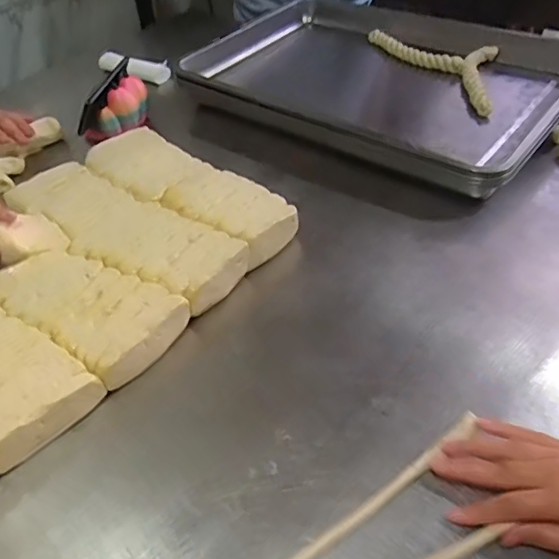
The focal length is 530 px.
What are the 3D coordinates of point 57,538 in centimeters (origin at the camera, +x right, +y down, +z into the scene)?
(-17.7, 20.8, 42.8)

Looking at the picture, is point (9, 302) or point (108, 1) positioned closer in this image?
point (9, 302)

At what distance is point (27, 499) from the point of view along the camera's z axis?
1.501 feet

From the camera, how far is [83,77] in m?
1.727

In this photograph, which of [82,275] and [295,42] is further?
[295,42]

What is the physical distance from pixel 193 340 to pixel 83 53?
1.477 meters

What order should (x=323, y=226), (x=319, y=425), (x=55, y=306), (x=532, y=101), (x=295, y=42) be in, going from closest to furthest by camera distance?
(x=319, y=425) → (x=55, y=306) → (x=323, y=226) → (x=532, y=101) → (x=295, y=42)

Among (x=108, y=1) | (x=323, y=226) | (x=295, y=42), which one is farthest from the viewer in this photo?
(x=108, y=1)

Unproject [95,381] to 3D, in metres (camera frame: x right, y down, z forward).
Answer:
(-0.172, 0.095, 0.500)

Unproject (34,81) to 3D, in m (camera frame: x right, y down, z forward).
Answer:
(-0.776, -0.626, 1.700)

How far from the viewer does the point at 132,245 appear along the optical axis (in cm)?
60.3

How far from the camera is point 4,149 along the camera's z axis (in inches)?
33.95

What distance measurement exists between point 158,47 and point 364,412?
56.56 inches

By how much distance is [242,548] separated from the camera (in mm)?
406

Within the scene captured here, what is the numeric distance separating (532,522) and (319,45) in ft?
3.227

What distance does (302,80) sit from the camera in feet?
3.773

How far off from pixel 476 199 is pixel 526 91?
25.4 centimetres

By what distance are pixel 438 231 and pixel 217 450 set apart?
0.365 metres

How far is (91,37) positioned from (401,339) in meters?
1.609

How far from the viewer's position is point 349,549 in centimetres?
40.2

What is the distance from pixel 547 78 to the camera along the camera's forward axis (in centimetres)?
81.4

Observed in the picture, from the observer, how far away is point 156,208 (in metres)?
0.644

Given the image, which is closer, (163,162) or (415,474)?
(415,474)
